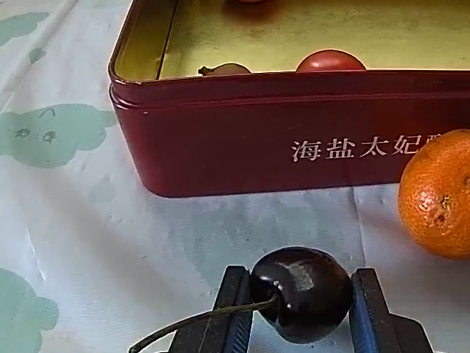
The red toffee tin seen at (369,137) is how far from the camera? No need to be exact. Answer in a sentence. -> I'd say 147 millimetres.
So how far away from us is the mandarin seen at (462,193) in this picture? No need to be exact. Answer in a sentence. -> The mandarin seen at (462,193) sits about 126 millimetres away.
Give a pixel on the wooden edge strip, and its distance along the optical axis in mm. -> This photo doesn't show any wooden edge strip.
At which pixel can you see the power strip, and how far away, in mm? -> I'd need a view that shows the power strip, and this one doesn't.
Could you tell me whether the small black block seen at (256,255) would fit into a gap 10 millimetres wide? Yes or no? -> I don't see a small black block.
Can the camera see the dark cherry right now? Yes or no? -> Yes
